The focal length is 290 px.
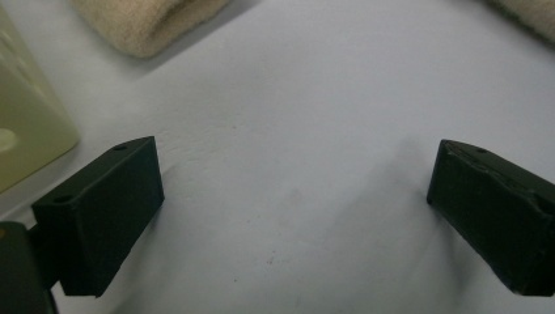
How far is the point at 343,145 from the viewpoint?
0.349 feet

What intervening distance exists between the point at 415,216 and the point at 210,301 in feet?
0.235

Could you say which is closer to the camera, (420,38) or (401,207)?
(401,207)

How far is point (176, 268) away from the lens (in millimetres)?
88

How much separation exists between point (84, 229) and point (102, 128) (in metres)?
0.063

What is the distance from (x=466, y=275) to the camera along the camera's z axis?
0.291 ft

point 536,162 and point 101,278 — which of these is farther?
point 536,162

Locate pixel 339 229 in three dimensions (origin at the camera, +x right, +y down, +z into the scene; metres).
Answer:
(0.020, 0.024, 0.094)

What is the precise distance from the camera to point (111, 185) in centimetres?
6.6

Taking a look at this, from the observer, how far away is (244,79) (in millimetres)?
118

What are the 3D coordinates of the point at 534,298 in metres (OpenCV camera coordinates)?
(0.072, 0.040, 0.080)

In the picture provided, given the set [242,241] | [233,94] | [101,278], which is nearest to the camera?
[101,278]

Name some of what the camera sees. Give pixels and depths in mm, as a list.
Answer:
- pale green perforated basket (26,124): 83 mm

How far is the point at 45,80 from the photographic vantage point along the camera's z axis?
0.112m

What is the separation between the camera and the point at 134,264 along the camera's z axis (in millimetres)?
88

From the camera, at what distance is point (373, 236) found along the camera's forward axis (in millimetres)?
93

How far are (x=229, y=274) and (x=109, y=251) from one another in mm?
36

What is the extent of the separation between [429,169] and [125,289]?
109mm
